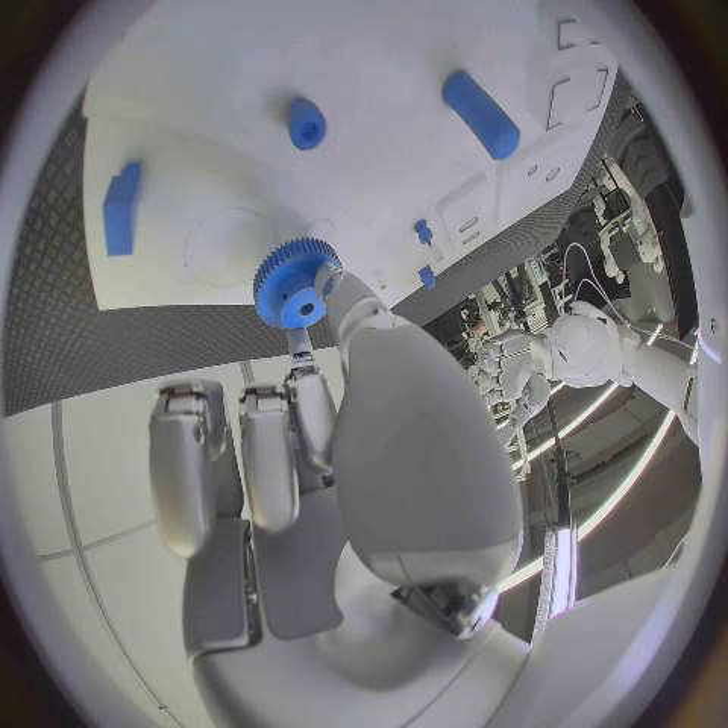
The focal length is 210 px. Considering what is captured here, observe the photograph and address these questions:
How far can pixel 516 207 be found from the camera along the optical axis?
0.608 feet

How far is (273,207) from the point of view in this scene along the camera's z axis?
0.10m

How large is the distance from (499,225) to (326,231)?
0.823ft

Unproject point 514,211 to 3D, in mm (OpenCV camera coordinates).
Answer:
(211, -163, 195)

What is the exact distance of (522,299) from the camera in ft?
2.03

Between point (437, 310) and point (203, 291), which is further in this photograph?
point (437, 310)

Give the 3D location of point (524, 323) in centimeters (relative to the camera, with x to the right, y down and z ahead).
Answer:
(66.7, -12.8, 65.2)

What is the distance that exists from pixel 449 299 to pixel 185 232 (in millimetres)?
572

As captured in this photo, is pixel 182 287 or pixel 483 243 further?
pixel 483 243

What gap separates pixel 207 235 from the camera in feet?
0.30

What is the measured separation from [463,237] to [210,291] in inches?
10.97

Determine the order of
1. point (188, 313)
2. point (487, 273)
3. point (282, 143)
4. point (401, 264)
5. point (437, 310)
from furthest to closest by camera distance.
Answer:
point (437, 310) → point (487, 273) → point (401, 264) → point (188, 313) → point (282, 143)

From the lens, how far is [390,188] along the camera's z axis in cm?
12.5

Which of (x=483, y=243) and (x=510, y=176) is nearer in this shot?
(x=510, y=176)

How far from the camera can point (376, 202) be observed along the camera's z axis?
5.27 inches

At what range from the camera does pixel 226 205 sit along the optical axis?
0.278 feet

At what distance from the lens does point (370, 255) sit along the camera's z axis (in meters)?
0.20

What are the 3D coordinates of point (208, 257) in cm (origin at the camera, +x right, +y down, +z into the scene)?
(-9.6, -5.6, 10.6)

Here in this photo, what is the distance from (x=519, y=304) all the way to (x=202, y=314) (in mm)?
926

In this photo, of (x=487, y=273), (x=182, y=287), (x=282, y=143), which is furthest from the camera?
(x=487, y=273)

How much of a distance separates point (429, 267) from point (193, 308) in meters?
0.29

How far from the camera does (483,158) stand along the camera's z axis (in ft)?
0.38

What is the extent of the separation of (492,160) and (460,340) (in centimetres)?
178.0
